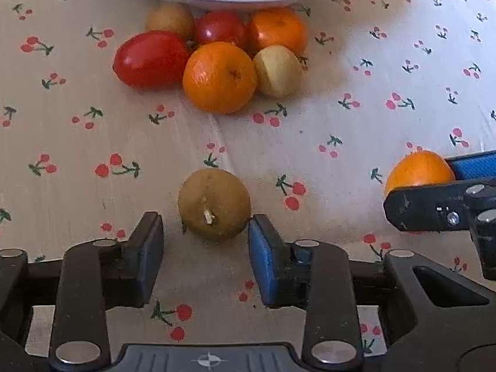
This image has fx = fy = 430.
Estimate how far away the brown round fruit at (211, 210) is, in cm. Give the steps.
Real size ≈ 2.7 cm
Endpoints: (201, 236), (227, 171)
Size in the image = √((227 − 201)² + (236 − 171)²) = 70 px
Distance = focal length × real size ÷ size in the image = 430 × 2.7 ÷ 70 = 16.6 cm
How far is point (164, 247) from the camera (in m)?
0.169
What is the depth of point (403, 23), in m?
0.276
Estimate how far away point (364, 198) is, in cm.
19.4
